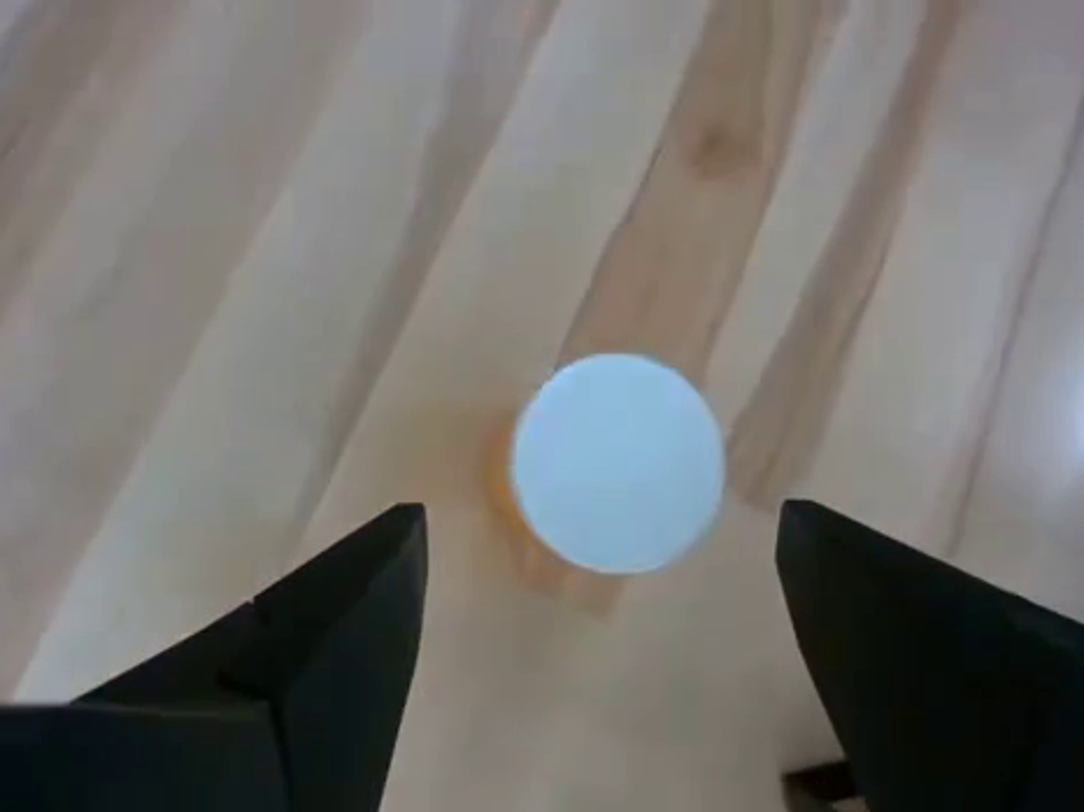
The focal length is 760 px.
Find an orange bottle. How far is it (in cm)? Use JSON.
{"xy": [619, 466], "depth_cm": 14.7}
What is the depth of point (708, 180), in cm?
23.5
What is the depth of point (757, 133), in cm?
24.1
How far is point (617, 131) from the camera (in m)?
0.229
